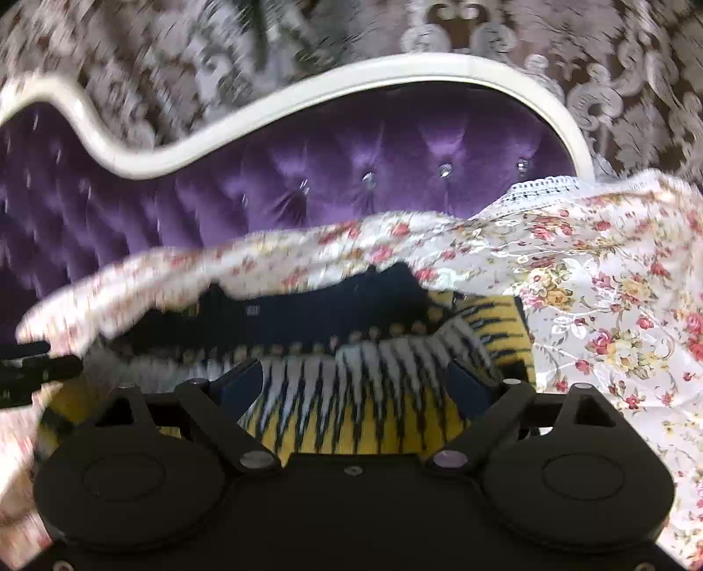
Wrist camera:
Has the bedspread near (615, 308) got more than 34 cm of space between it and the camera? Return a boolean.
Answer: False
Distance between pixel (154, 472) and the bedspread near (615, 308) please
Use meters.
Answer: 0.286 m
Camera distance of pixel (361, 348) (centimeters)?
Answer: 20.1 cm
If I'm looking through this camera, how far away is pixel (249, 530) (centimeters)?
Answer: 3.8 cm
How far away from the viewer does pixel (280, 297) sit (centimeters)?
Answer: 29.9 cm
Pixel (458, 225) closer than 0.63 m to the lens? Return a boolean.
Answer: True
